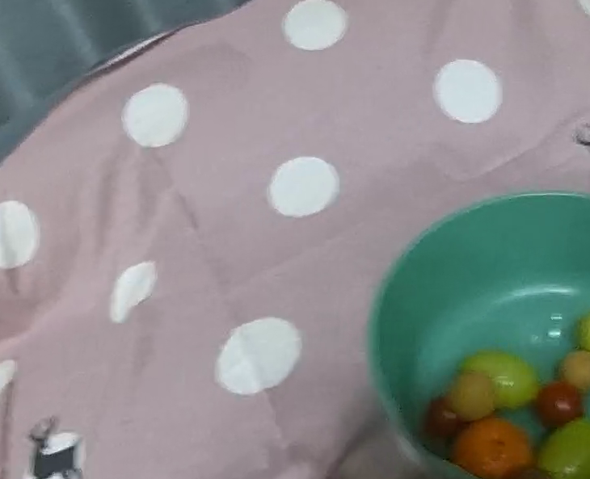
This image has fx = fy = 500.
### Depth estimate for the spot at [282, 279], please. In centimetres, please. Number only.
42.2

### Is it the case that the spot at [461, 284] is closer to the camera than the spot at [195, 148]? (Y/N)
Y

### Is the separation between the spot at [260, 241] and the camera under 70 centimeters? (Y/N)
Y

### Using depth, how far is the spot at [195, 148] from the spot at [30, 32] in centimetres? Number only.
52.8

